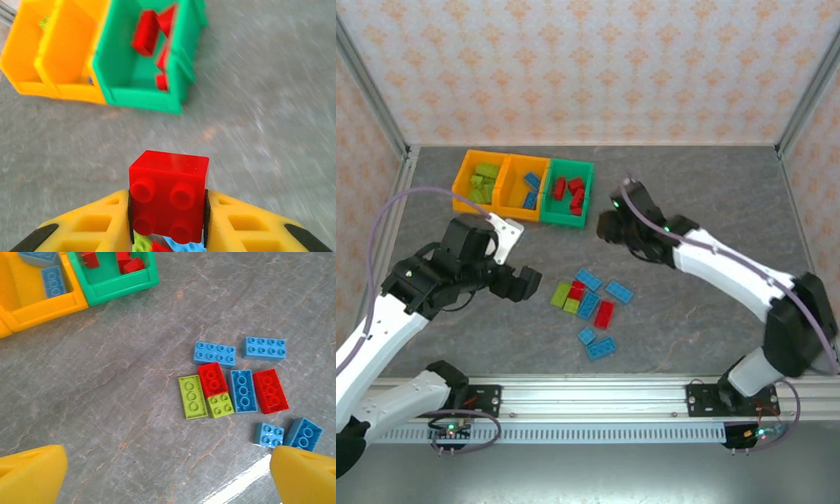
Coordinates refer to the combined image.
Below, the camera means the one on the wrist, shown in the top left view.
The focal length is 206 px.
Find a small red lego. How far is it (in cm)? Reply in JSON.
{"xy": [169, 193], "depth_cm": 8.1}
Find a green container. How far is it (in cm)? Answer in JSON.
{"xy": [142, 99], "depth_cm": 27.0}
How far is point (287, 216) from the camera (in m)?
0.212
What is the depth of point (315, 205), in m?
0.204
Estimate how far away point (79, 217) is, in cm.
6.7
